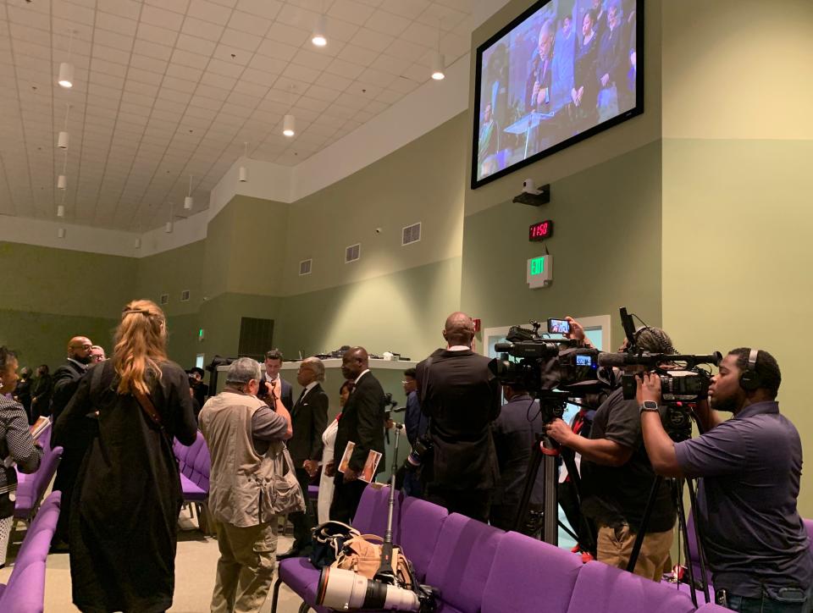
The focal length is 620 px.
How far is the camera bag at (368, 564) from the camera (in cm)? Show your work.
Edges: (336, 555), (413, 580)
Actual span ≈ 33.8 cm
Span in the image = √((413 − 336)² + (580 − 555)²) = 81 px
Depth = focal length × actual span ÷ span in the image = 620 × 33.8 ÷ 81 = 258.7 cm
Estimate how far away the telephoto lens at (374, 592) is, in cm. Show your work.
Edges: (318, 585), (419, 606)
Actual span ≈ 39.5 cm
Span in the image = √((419 − 318)² + (606 − 585)²) = 103 px
Depth = focal length × actual span ÷ span in the image = 620 × 39.5 ÷ 103 = 237.8 cm
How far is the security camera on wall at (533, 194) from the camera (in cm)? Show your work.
Edges: (512, 199), (550, 199)
Actual span ≈ 31.8 cm
Span in the image = 550 − 512 = 38 px
Depth = focal length × actual span ÷ span in the image = 620 × 31.8 ÷ 38 = 518.8 cm
